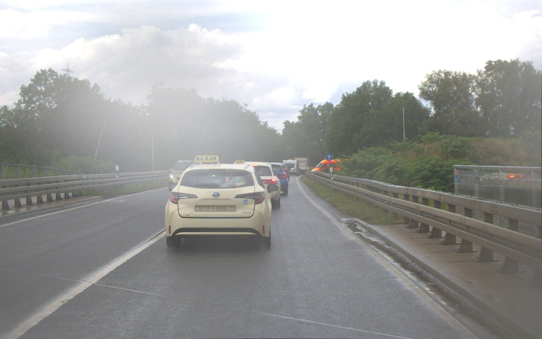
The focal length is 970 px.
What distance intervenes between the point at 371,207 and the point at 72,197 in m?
11.6

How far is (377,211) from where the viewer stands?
86.8ft

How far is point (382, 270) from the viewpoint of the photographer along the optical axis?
43.2 ft

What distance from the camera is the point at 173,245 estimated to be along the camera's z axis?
50.5ft

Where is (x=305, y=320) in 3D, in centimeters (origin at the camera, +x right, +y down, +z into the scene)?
(34, 145, 917)

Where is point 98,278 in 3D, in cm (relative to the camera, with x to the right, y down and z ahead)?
(-209, 136, 1183)

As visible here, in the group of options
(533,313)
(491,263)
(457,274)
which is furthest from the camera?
(491,263)

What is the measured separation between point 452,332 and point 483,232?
4.36 metres

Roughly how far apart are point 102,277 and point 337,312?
394 centimetres

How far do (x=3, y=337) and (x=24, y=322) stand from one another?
68cm

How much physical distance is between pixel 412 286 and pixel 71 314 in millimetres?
4180

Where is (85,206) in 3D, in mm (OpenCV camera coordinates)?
(-5677, 1231, 29882)

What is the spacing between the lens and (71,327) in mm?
8507

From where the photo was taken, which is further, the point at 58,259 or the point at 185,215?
the point at 185,215

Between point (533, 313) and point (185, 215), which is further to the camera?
point (185, 215)

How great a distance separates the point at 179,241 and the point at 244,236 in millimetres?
1058

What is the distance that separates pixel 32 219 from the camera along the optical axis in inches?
925

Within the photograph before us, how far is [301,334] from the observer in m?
8.22

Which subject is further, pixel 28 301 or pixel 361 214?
pixel 361 214

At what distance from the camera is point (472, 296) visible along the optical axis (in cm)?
1047

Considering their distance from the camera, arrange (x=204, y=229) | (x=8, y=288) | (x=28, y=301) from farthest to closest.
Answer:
(x=204, y=229) → (x=8, y=288) → (x=28, y=301)

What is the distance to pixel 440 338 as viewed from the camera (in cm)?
816

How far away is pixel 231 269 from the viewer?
13272mm
